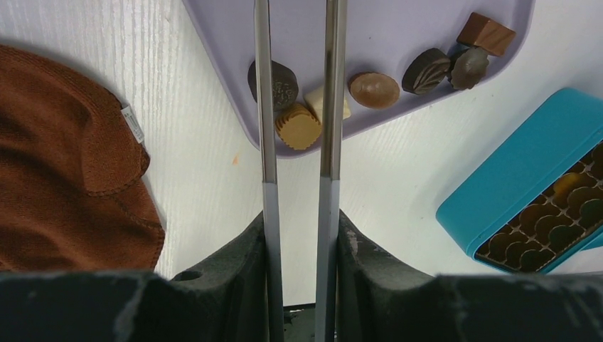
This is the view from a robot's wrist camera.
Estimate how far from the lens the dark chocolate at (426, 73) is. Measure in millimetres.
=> 216 mm.
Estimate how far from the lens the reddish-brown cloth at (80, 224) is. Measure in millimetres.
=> 203 mm.
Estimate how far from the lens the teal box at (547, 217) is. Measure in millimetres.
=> 336 mm.
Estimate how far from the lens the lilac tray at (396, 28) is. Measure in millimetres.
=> 207 mm.
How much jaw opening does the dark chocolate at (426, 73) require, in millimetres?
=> 25 mm.
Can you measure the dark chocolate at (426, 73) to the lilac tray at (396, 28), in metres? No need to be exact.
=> 0.04 m.
